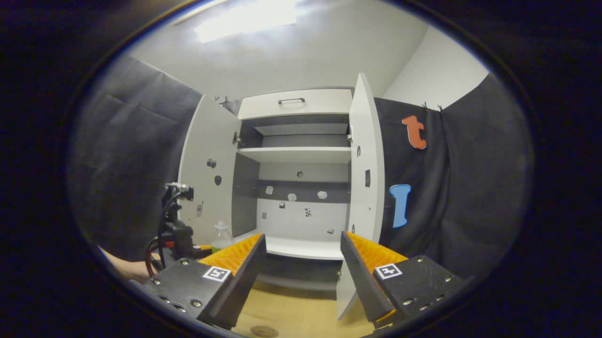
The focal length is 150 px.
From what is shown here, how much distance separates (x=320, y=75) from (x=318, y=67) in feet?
0.620

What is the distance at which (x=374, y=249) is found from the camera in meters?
0.098

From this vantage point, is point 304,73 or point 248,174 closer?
point 248,174

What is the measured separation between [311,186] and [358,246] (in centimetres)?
68.3

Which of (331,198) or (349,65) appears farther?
(349,65)

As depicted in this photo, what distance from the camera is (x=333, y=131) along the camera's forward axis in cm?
74.6

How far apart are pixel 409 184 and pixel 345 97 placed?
708 millimetres

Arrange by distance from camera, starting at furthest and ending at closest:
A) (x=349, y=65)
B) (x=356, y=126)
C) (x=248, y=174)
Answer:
(x=349, y=65) > (x=248, y=174) > (x=356, y=126)

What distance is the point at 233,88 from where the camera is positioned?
190.9cm

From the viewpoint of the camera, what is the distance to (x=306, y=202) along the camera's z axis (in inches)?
31.05

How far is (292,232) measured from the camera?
2.553 ft

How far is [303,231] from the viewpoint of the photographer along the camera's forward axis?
770 millimetres

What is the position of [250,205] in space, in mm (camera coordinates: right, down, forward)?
(-270, 197, 749)

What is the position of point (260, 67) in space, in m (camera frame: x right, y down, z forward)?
(-0.578, -1.678, 1.574)

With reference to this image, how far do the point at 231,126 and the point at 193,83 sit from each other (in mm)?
2294

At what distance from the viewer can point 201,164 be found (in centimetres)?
37.2

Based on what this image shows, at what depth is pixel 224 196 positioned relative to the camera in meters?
0.500

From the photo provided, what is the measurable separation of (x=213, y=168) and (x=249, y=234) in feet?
1.482

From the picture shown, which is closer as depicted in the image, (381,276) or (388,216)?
(381,276)

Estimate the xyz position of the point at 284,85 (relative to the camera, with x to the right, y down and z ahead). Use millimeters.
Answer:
(-269, -1569, 1996)

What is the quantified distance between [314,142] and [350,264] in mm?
774

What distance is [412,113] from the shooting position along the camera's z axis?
809 mm

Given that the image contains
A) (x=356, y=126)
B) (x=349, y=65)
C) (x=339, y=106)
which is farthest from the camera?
(x=349, y=65)
